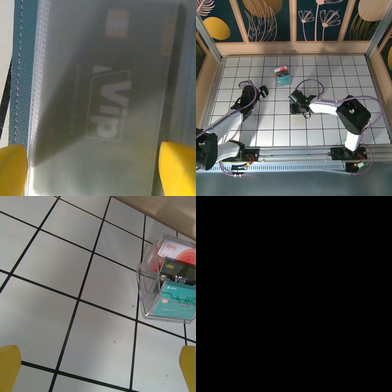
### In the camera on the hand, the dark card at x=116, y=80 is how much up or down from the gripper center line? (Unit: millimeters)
About 30 mm up.

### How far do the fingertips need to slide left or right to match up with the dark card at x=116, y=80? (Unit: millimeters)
It comes to 9 mm right.

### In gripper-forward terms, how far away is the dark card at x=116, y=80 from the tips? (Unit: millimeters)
About 9 mm along the axis.

